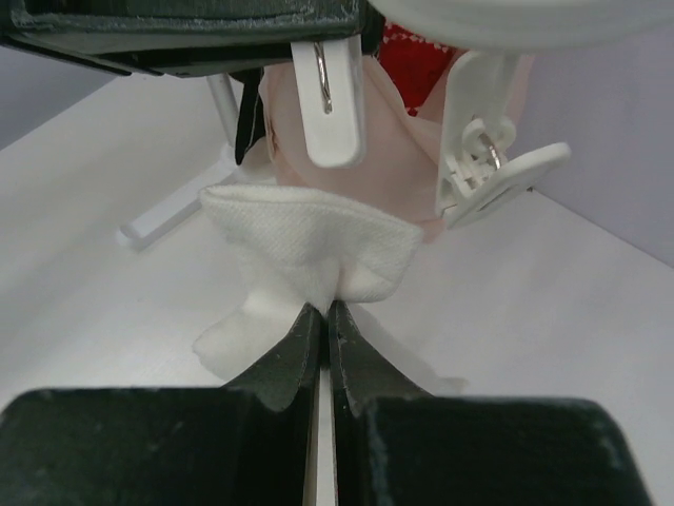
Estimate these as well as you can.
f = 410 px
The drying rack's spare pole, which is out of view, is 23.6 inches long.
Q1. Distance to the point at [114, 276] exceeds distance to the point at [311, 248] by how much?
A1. 356 millimeters.

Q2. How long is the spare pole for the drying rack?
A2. The spare pole is 23.6 inches long.

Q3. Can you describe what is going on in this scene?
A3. Two dark gripper fingers are closed on a piece of white fabric in front of pale surfaces. Above it are white clips, one of them hanging open, along with some pale pink and red fabric.

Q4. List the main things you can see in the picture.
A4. Gripper fingers, white fabric, white clips, pink fabric, red patterned fabric

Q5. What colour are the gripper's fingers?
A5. The gripper's fingers are black.

